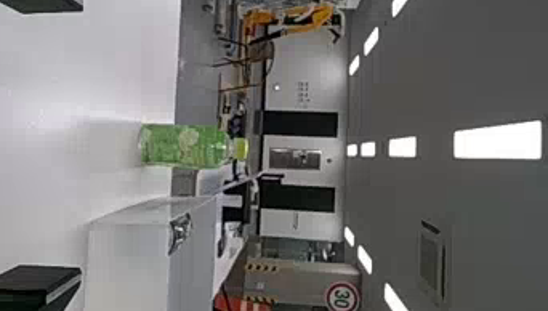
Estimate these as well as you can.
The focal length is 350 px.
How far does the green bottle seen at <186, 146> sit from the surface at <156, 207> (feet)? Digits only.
0.3
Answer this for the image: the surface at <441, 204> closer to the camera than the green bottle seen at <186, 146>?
No
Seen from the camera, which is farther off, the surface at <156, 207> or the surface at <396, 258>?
surface at <396, 258>
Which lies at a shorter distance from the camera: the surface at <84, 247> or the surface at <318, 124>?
surface at <84, 247>
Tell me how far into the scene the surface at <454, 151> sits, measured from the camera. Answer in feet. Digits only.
12.5
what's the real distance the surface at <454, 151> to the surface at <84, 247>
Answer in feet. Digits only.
13.3
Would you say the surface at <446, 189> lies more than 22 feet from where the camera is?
No
